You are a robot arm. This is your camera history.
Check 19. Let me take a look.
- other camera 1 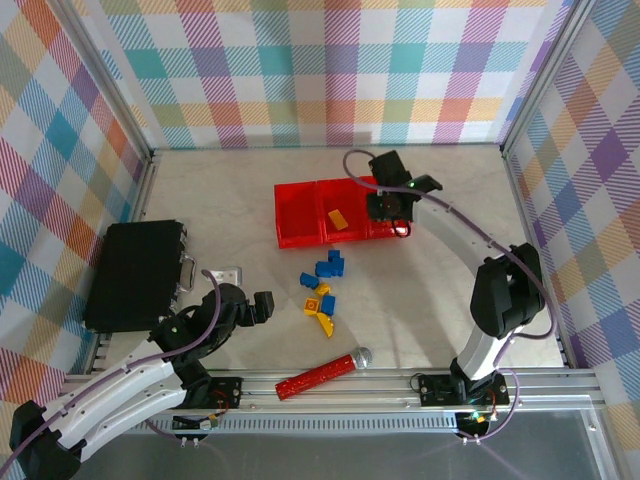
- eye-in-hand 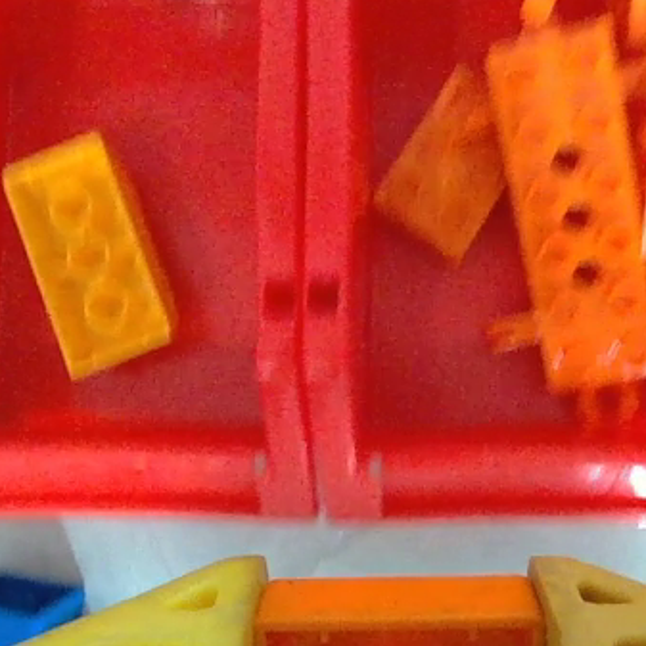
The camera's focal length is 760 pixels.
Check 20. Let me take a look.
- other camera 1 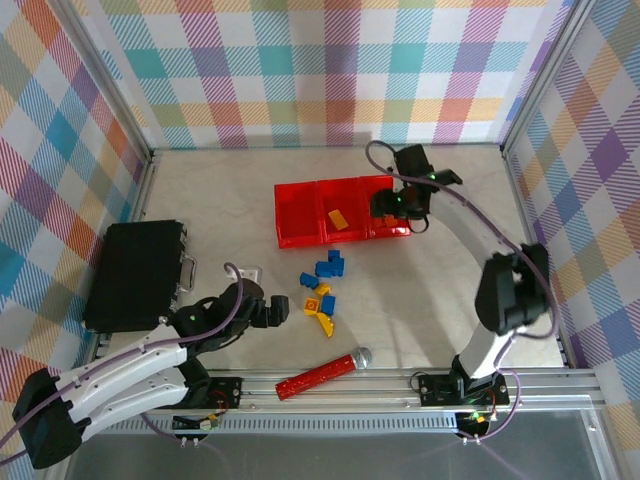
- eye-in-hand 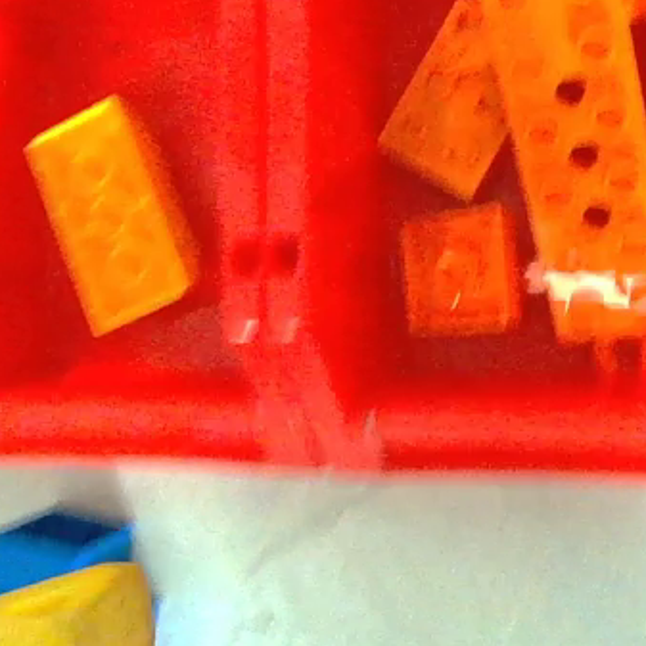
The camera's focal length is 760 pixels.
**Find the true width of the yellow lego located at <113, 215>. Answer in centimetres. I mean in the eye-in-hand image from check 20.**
Something like 3.9 centimetres.

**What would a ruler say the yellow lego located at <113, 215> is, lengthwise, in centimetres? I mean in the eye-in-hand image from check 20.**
It's 6.7 centimetres long.

